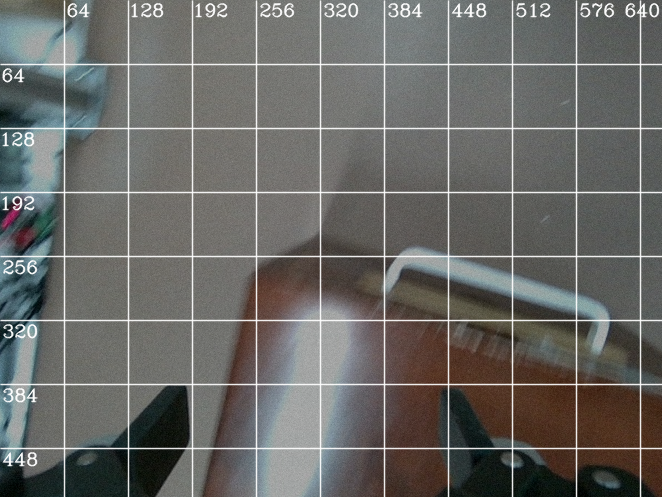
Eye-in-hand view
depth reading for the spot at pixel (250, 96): 19.4 inches
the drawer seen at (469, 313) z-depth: 12.3 inches
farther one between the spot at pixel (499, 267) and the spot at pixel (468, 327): The spot at pixel (499, 267)
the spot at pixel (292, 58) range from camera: 18.9 inches
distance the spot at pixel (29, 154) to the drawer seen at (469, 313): 21.7 inches
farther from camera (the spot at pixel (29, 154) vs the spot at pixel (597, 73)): The spot at pixel (29, 154)
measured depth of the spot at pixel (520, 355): 10.6 inches
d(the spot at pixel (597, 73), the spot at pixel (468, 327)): 12.7 inches
